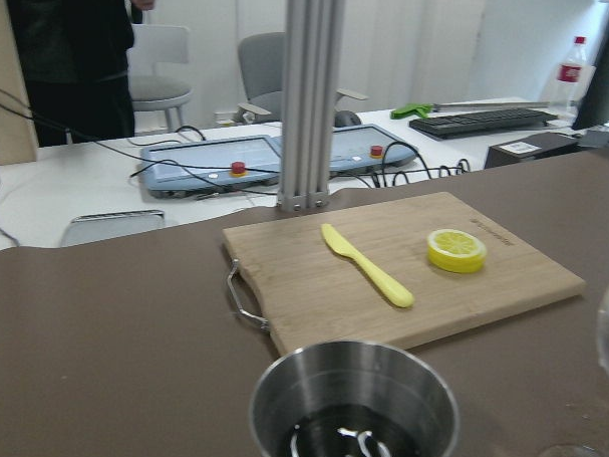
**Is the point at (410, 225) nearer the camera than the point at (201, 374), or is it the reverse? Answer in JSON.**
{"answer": "point at (201, 374)"}

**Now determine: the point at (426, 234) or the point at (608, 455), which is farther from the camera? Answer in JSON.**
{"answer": "point at (426, 234)"}

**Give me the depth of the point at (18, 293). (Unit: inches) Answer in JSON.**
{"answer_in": 19.0}

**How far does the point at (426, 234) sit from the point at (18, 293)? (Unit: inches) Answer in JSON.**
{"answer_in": 18.0}

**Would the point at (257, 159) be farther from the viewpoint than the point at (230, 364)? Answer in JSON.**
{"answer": true}

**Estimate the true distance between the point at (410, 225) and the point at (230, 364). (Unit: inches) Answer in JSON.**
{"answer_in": 11.6}

